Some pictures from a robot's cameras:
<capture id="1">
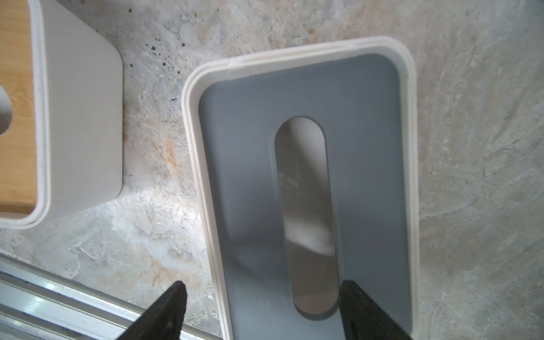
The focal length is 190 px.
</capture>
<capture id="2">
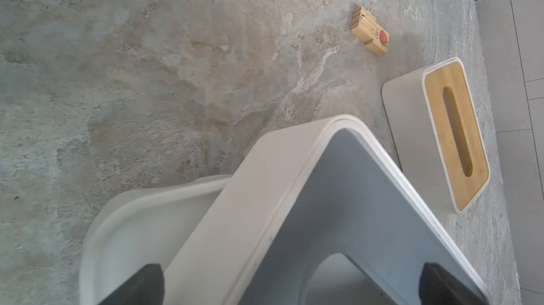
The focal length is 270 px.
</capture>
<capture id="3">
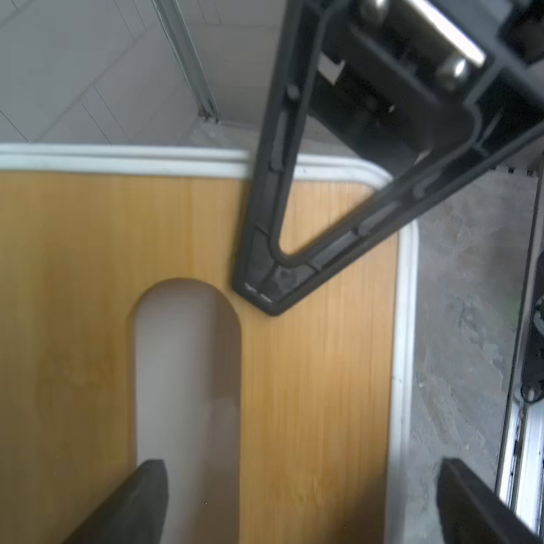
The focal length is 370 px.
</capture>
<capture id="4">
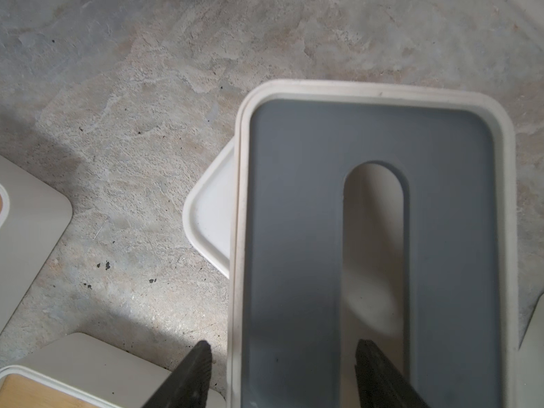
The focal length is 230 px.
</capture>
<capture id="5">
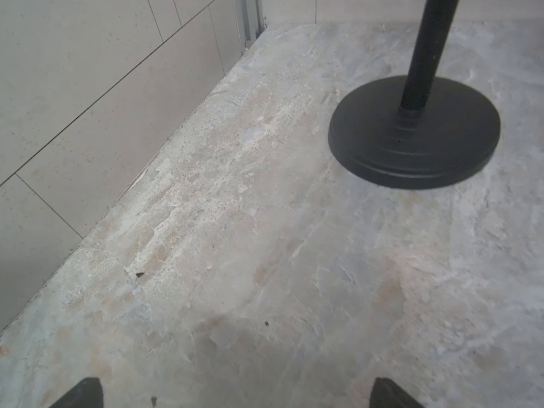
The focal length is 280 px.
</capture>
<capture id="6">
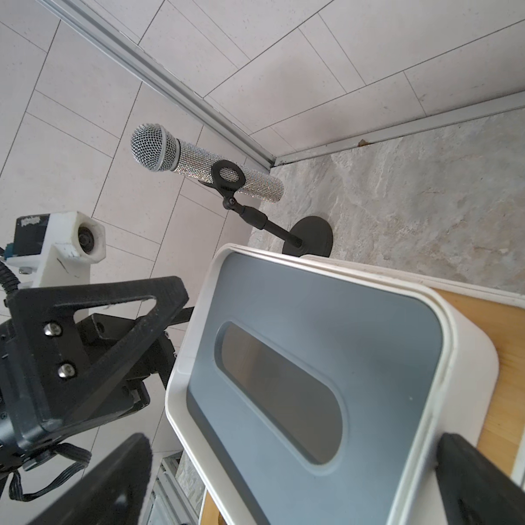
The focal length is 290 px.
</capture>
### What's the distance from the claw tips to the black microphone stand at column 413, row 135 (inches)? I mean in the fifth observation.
Roughly 7.9 inches

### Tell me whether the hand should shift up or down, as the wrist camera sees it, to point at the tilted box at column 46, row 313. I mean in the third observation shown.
Up

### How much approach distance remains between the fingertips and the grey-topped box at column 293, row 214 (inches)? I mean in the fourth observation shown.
Roughly 1.3 inches

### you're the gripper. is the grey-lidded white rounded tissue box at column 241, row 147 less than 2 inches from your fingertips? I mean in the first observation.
Nope

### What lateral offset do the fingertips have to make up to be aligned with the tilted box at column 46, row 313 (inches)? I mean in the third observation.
2.7 inches left

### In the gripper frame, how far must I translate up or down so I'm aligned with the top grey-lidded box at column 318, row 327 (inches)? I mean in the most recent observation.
0.1 inches up

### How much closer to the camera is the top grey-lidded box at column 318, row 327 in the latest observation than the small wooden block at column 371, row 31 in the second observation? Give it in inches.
8.1 inches

